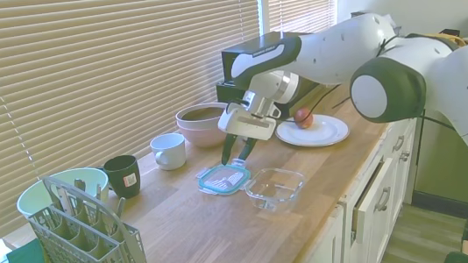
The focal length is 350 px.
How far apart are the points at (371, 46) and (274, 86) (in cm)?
30.6
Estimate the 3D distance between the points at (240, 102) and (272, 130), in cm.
16.4
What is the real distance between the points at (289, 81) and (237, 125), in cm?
19.6
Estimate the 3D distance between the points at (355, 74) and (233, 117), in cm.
38.2
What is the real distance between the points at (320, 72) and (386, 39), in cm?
14.4
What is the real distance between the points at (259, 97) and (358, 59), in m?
0.377
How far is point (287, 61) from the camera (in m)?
0.706
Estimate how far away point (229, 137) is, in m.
0.964
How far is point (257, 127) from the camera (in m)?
1.012
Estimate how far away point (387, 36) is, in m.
0.584
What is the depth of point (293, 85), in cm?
86.8
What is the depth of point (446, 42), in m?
0.576
